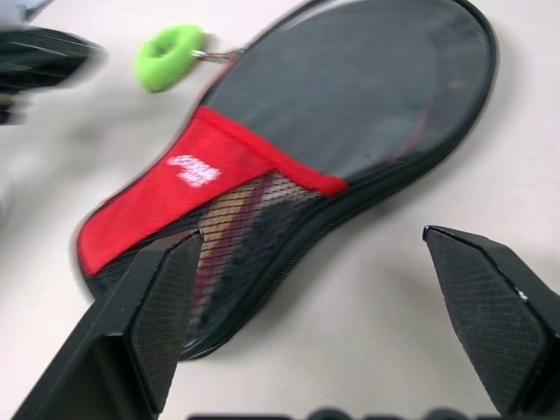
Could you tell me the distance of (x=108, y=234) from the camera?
0.624 ft

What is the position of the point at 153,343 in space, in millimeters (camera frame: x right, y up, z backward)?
(-24, -26, -67)

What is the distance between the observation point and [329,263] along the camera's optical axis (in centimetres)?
17.2

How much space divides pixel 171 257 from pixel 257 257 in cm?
8.3

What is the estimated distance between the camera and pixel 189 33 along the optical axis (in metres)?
0.316

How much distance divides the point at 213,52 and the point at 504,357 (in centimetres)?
32.4

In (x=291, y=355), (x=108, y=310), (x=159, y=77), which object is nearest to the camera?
(x=108, y=310)

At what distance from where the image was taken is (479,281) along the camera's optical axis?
0.078 metres

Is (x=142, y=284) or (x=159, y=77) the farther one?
(x=159, y=77)

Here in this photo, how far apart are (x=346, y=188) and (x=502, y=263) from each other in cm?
9.2

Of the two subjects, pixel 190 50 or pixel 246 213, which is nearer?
pixel 246 213

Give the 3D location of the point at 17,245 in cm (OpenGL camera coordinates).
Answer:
(-20.8, -2.9, -27.4)

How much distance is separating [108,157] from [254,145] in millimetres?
164

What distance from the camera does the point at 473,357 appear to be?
0.260ft

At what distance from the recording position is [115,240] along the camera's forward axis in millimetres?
185

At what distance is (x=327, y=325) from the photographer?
15.7cm

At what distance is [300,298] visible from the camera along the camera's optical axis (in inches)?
6.61

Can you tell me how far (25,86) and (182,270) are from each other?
0.195m

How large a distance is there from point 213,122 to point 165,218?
0.068 metres

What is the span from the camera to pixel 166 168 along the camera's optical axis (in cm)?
20.3

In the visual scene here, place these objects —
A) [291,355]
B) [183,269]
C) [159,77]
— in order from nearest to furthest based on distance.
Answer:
[183,269] → [291,355] → [159,77]

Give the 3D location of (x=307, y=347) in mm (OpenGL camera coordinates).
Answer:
(14, -62, -155)

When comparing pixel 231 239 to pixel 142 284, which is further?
pixel 231 239
